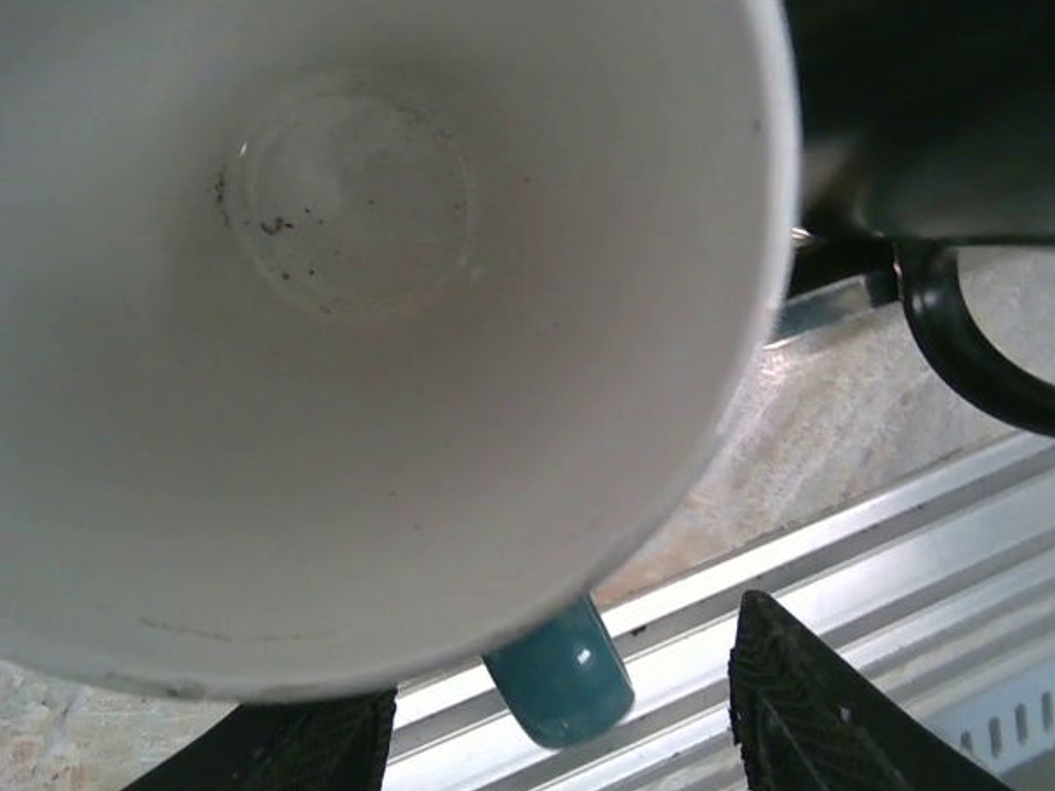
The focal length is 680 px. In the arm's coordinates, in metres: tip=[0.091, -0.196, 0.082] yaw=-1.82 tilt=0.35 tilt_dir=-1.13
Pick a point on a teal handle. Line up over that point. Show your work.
Teal handle: pixel (560, 680)
Spot straight below the gripper: (563, 630)
Error right in the picture ≈ -0.004 m
Error up in the picture ≈ 0.000 m
Picture right, in the arm's axes = (cos(yaw), sin(yaw)) = (cos(-1.82), sin(-1.82)) = (-0.247, -0.969)
Picture up, in the arm's axes = (-sin(yaw), cos(yaw)) = (0.969, -0.247)
Move = error right · picture right + error up · picture up = -0.004 · (-0.247, -0.969) + 0.000 · (0.969, -0.247) = (0.001, 0.004) m
Goal = tip + move = (0.091, -0.196) + (0.001, 0.004) = (0.092, -0.192) m
Length of the move = √(0.001² + 0.004²) = 0.004 m
Already lined up (within 0.02 m)? 0.004 < 0.02, so yes
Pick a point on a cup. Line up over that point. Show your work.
Cup: pixel (350, 308)
Spot straight below the gripper: (563, 630)
Error right in the picture ≈ -0.026 m
Error up in the picture ≈ 0.038 m
Picture right, in the arm's axes = (cos(yaw), sin(yaw)) = (cos(-1.82), sin(-1.82)) = (-0.247, -0.969)
Picture up, in the arm's axes = (-sin(yaw), cos(yaw)) = (0.969, -0.247)
Move = error right · picture right + error up · picture up = -0.026 · (-0.247, -0.969) + 0.038 · (0.969, -0.247) = (0.043, 0.016) m
Goal = tip + move = (0.091, -0.196) + (0.043, 0.016) = (0.134, -0.180) m
Length of the move = √(0.043² + 0.016²) = 0.046 m
Already lined up (within 0.02 m)? 0.046 ≥ 0.02, so no
